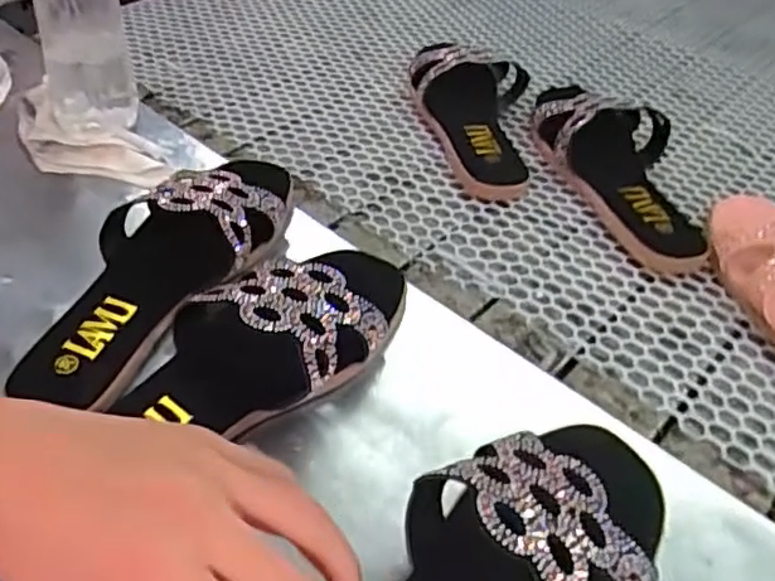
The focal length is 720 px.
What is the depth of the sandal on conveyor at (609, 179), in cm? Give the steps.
Edge pixels: (550, 87), (703, 266)
Real span ≈ 19.2 cm
Apparent span = √((703 − 550)² + (266 − 87)²) = 235 px
Depth = focal length × real span ÷ apparent span = 720 × 19.2 ÷ 235 = 58.8 cm
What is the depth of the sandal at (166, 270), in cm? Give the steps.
Edge pixels: (12, 398), (265, 161)
Real span ≈ 21.2 cm
Apparent span = √((265 − 12)² + (398 − 161)²) = 347 px
Depth = focal length × real span ÷ apparent span = 720 × 21.2 ÷ 347 = 44.0 cm
